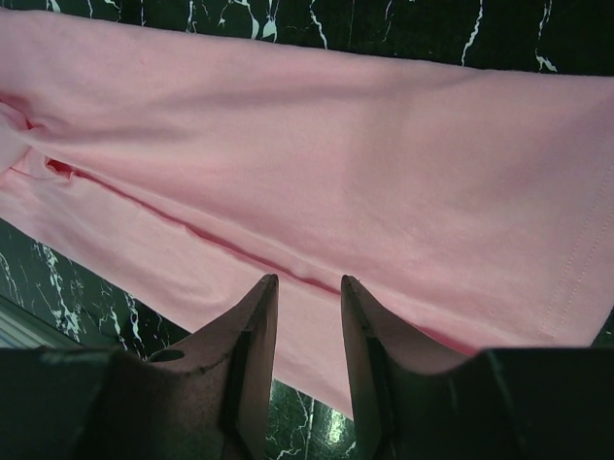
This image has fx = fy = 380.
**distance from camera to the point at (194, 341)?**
~8.4 centimetres.

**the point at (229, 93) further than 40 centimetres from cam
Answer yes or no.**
No.

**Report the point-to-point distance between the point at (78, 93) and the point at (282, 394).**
~28.7 centimetres.

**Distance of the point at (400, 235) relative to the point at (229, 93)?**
~13.1 centimetres.

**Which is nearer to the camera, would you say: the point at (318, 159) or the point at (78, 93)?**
The point at (318, 159).

